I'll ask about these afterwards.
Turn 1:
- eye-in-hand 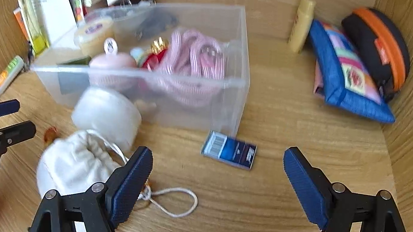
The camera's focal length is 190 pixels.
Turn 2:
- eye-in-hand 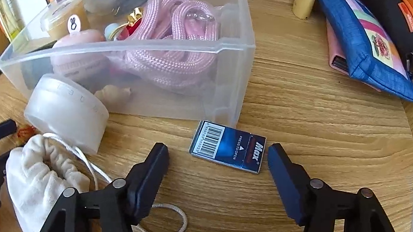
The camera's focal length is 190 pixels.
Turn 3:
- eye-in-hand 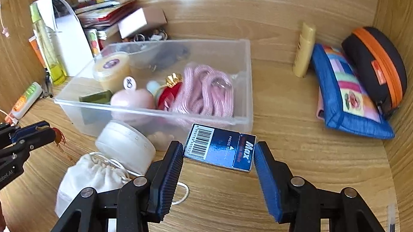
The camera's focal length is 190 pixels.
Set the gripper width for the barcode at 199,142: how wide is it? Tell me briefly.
I'd estimate 1.4 cm.
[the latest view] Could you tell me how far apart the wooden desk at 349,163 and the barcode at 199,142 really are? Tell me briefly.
It's about 20.5 cm.
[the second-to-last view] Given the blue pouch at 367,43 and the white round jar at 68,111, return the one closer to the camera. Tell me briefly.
The white round jar is nearer the lens.
